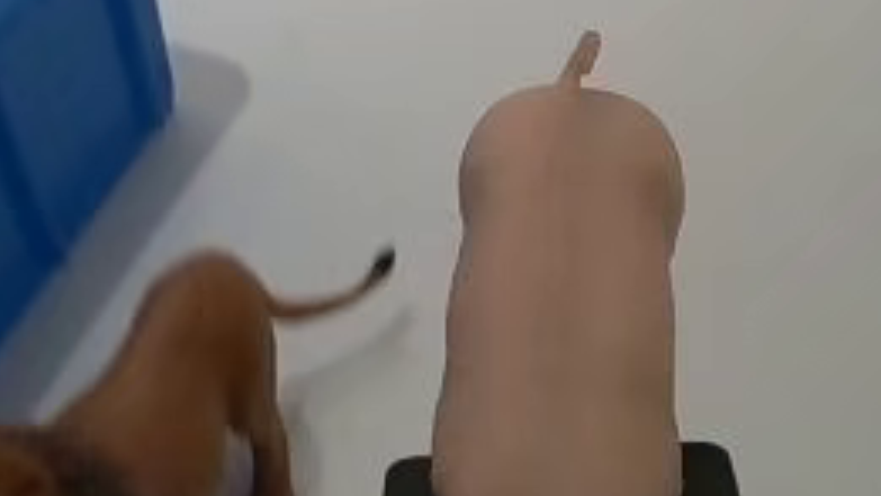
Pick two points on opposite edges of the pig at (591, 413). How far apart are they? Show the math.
Real size ≈ 2.9 cm
Edges: (443, 385), (675, 430)
Size in pixels = sqrt((675 - 443)^2 + (430 - 385)^2) = 236 px
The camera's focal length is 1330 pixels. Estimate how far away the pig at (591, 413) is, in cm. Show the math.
Depth = focal length * real size / size in pixels = 1330 * 2.9 / 236 = 16.3 cm
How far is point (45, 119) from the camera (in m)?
0.269
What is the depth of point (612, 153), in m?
0.170
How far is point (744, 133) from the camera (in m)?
0.316
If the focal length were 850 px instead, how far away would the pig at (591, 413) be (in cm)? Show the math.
Depth = focal length * real size / size in pixels = 850 * 2.9 / 236 = 10.4 cm
